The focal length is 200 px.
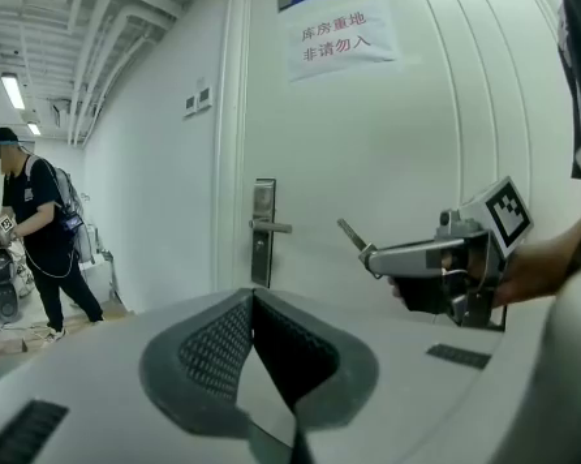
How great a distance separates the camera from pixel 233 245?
634mm

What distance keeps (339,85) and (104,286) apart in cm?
285.8

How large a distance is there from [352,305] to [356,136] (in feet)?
1.246

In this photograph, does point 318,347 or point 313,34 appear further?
point 313,34

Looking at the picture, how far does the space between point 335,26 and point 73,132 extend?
4.695 metres

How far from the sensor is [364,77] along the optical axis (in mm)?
356

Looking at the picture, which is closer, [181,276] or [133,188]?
[181,276]

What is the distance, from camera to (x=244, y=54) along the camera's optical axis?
1.631 feet

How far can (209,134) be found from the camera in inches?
25.25

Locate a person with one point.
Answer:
(29, 220)

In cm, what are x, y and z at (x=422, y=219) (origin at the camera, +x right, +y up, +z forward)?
(25.7, 1.6, 36.3)

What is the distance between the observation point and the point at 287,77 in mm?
446

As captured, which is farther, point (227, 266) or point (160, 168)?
point (160, 168)

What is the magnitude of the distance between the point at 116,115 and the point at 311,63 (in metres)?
2.291

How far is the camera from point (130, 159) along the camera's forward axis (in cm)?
112.7

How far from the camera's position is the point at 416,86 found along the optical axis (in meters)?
0.312

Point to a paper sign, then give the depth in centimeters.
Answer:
(345,39), 34.5 centimeters

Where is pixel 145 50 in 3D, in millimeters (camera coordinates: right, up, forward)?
(-1222, 1590, 960)

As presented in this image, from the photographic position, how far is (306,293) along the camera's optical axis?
0.520 metres
